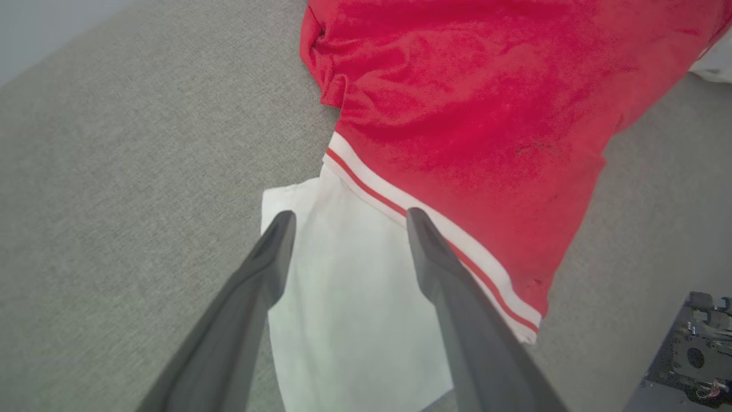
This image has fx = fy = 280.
the point at (207, 185) depth from viewpoint:
16.9 cm.
the point at (398, 145) observed depth:
17.5 cm.
the point at (144, 134) depth from viewpoint:
18.4 cm.
depth separation the point at (446, 308) to the point at (585, 138):
11.0 cm.
farther target (the point at (222, 313), the point at (123, 286)):
The point at (123, 286).
measured distance the point at (222, 313) to the point at (446, 308):
5.4 cm.
true distance the point at (207, 185) to the point at (585, 138):
24.4 cm.
